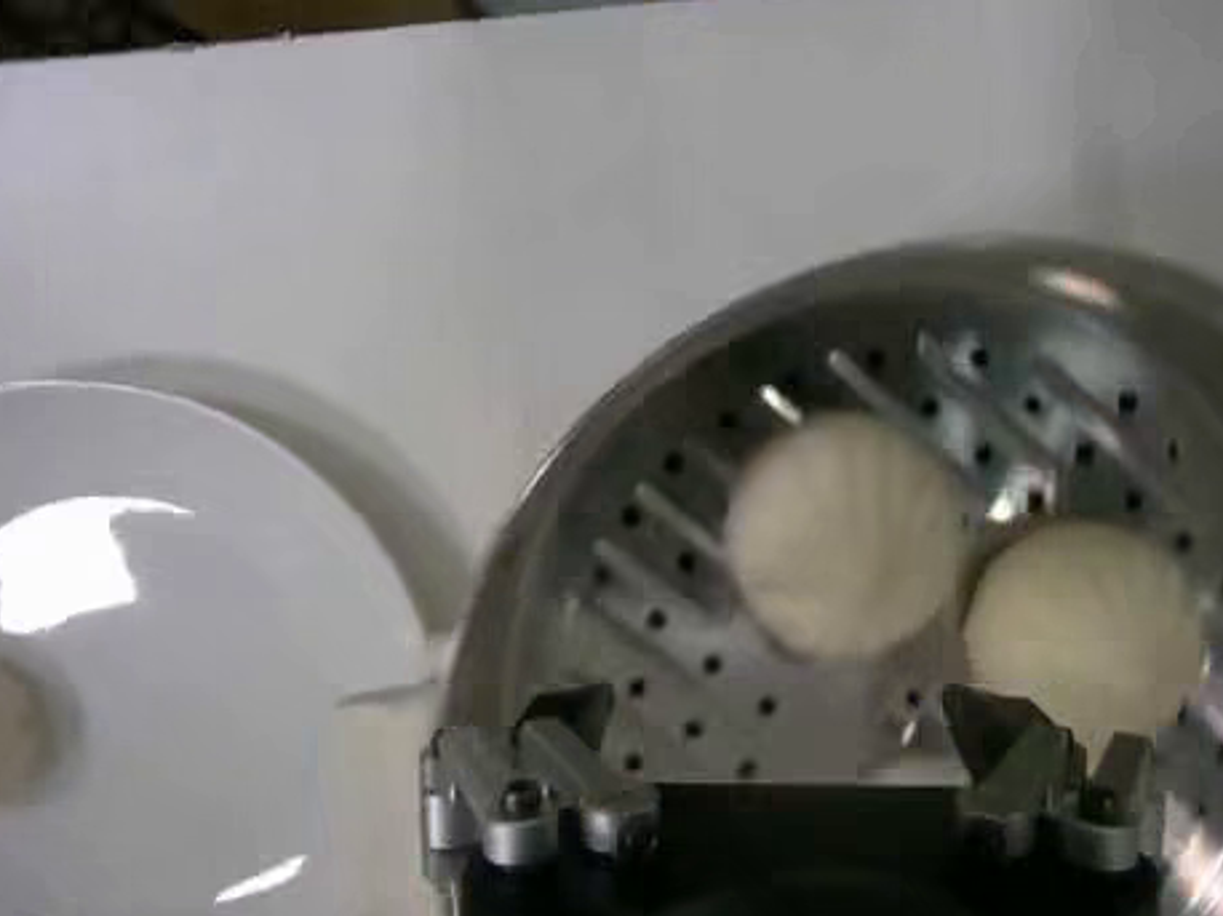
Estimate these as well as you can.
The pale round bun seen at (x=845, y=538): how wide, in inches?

2.9

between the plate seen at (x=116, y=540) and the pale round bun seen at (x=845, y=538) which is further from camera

plate

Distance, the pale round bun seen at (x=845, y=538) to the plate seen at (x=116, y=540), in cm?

37.6

